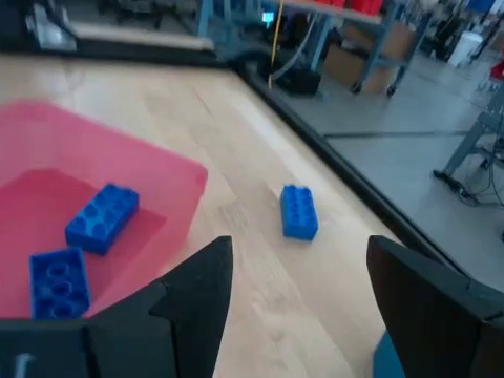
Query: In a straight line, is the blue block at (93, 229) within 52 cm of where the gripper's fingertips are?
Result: Yes.
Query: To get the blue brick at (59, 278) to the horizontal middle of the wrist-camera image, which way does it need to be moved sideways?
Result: right
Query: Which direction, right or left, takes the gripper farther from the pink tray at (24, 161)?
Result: right
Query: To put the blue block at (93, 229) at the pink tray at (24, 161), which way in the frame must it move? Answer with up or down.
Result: up
